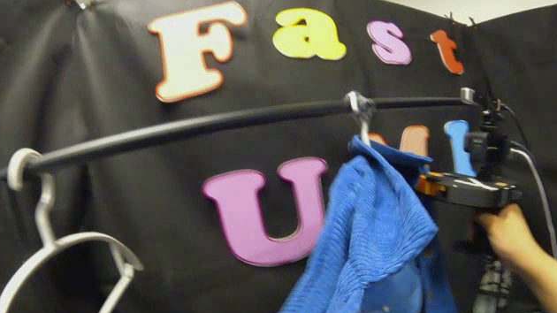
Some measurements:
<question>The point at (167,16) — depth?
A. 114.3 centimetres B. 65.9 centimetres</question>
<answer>B</answer>
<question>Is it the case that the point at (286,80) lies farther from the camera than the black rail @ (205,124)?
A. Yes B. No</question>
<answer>A</answer>
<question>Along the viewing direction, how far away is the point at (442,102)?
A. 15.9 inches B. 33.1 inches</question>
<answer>A</answer>
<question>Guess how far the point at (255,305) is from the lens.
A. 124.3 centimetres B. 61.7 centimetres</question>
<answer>B</answer>
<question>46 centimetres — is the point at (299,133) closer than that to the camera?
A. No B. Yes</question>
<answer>A</answer>
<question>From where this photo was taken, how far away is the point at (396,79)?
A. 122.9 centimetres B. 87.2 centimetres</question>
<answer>B</answer>
